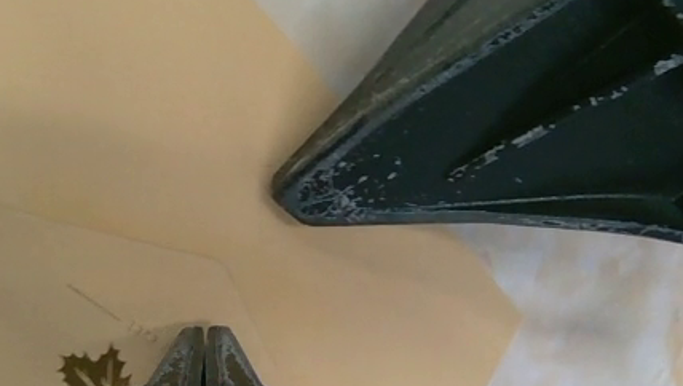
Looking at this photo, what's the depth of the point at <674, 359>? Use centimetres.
31.2 centimetres

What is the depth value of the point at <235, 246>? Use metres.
0.155 metres

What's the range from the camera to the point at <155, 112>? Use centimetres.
13.9 centimetres

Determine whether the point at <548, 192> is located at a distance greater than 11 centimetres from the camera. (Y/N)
Y

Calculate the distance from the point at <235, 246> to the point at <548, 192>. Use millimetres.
67 millimetres

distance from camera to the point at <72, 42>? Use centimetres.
12.6 centimetres

